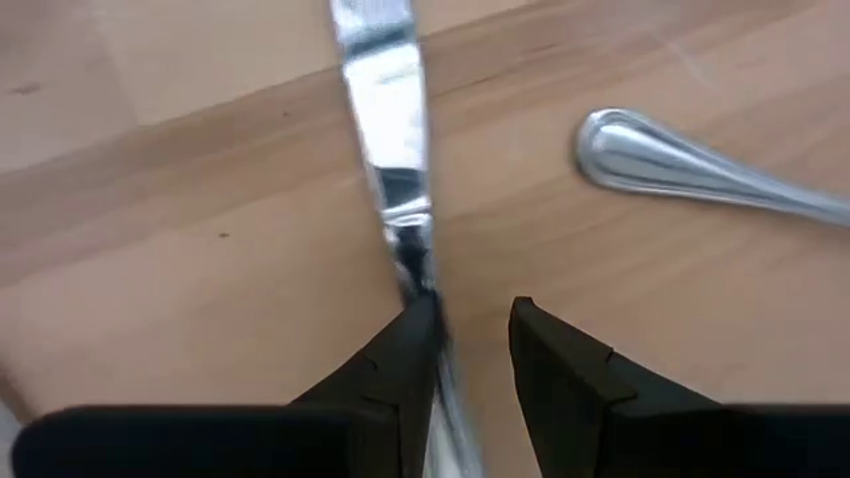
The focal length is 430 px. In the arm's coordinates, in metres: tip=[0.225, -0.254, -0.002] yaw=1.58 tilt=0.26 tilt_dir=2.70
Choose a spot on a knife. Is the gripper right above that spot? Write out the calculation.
Knife: pixel (387, 121)
Spot straight below the gripper: (461, 308)
Gap right in the image ≈ -0.020 m
Gap up in the image ≈ 0.049 m
Image right, in the arm's axes = (cos(yaw), sin(yaw)) = (cos(1.58), sin(1.58)) = (-0.009, 1.000)
Image up, in the arm's axes = (-sin(yaw), cos(yaw)) = (-1.000, -0.009)
Move = gap right × image right + gap up × image up = -0.020 × (-0.009, 1.000) + 0.049 × (-1.000, -0.009) = (-0.049, -0.020) m
Target = tip + move = (0.225, -0.254) + (-0.049, -0.020) = (0.176, -0.274) m
Distance to move = √((-0.049)² + (-0.020)²) = 0.053 m
Lined up (within 0.02 m)? 0.053 ≥ 0.02, so no
